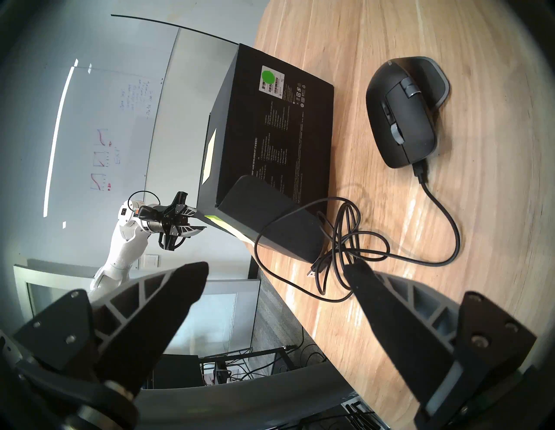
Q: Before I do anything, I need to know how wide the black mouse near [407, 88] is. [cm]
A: 6.2
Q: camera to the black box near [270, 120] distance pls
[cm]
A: 26.1
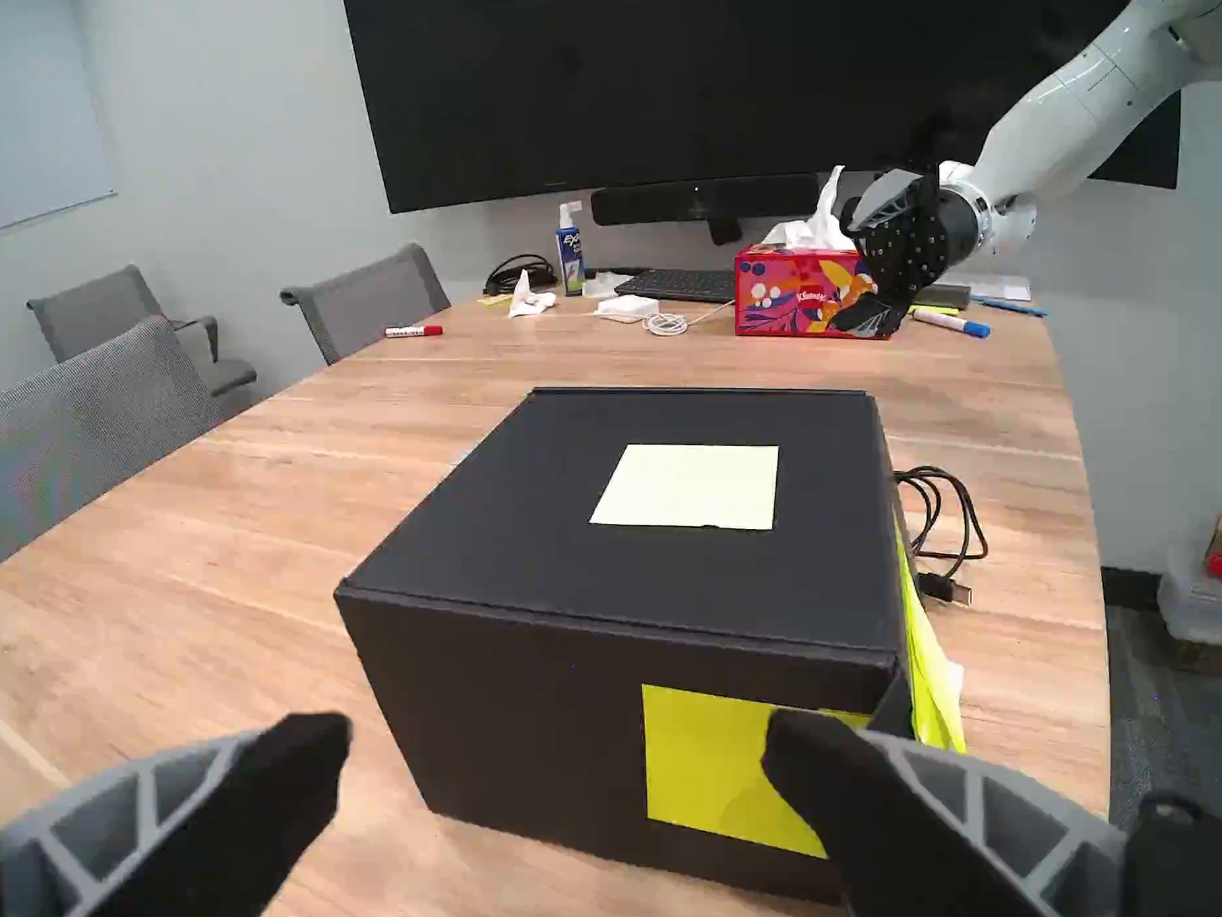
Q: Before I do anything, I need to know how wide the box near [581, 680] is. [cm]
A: 20.7
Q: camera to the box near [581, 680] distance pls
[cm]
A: 23.6
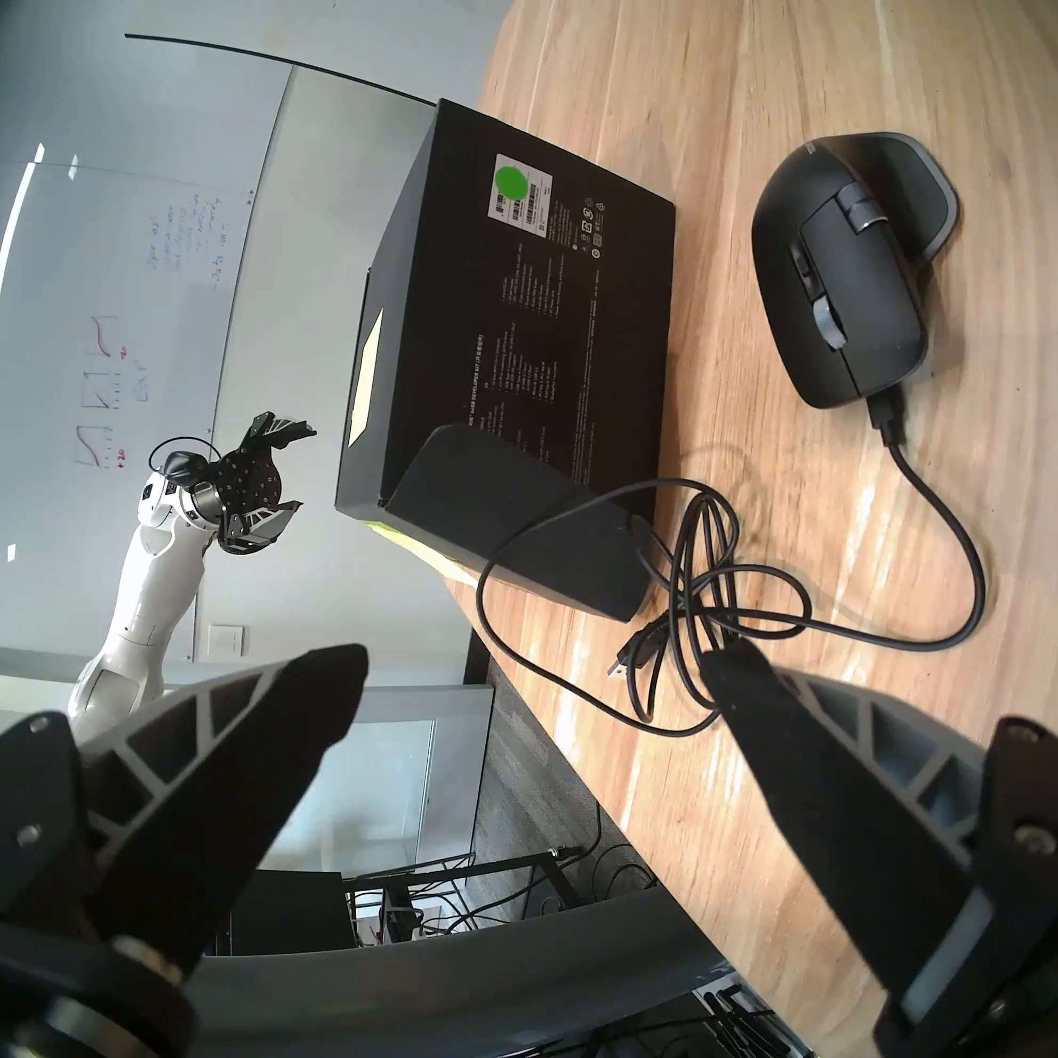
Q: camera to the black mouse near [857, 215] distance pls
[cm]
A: 15.3
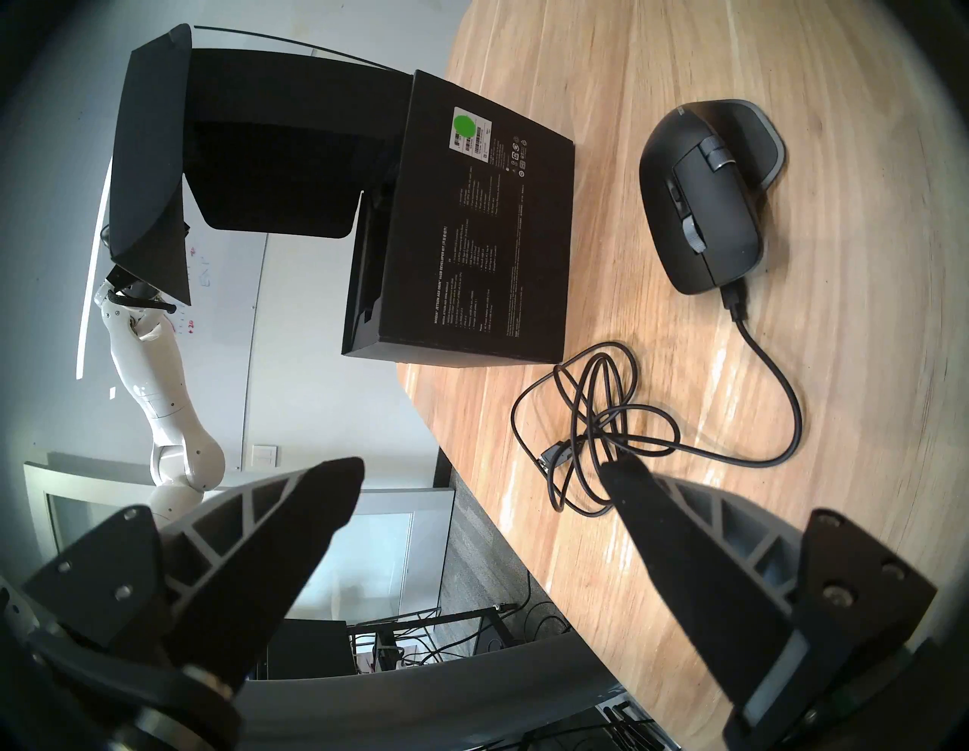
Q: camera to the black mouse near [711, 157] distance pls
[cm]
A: 15.6
